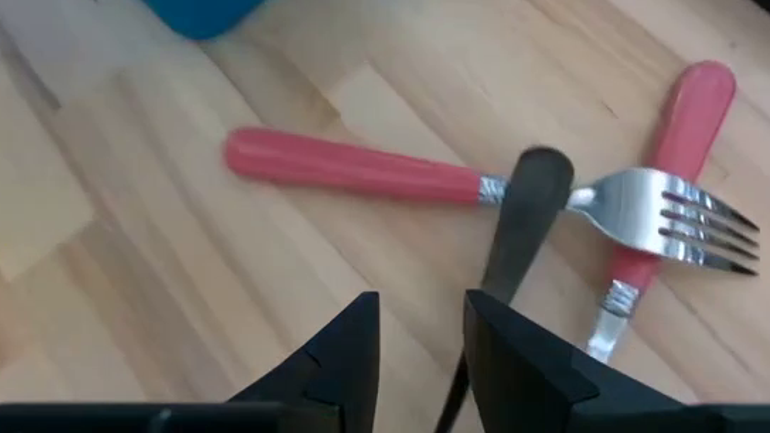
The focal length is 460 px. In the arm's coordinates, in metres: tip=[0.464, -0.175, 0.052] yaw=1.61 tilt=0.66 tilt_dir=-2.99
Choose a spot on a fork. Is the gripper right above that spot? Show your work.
Fork: pixel (658, 214)
Where the gripper would land: (426, 325)
Gap right in the image ≈ 0.074 m
Gap up in the image ≈ 0.032 m
Image right, in the arm's axes = (cos(yaw), sin(yaw)) = (cos(1.61), sin(1.61)) = (-0.039, 0.999)
Image up, in the arm's axes = (-sin(yaw), cos(yaw)) = (-0.999, -0.039)
Move = gap right · image right + gap up · image up = 0.074 · (-0.039, 0.999) + 0.032 · (-0.999, -0.039) = (-0.035, 0.073) m
New position = tip + move = (0.464, -0.175) + (-0.035, 0.073) = (0.429, -0.102) m
Distance to move = √((-0.035)² + 0.073²) = 0.081 m
Lined up (within 0.02 m)? 0.081 ≥ 0.02, so no
